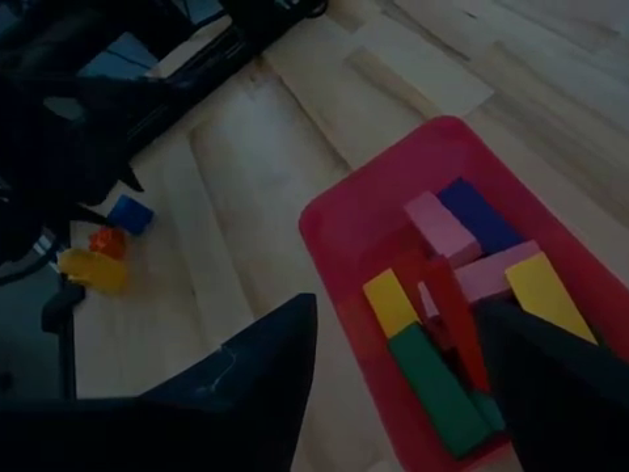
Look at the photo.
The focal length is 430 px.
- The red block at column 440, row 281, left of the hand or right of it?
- Right.
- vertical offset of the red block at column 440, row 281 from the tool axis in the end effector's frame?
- Down: 4.6 cm.
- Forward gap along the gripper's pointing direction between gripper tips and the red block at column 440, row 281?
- 11.1 cm.
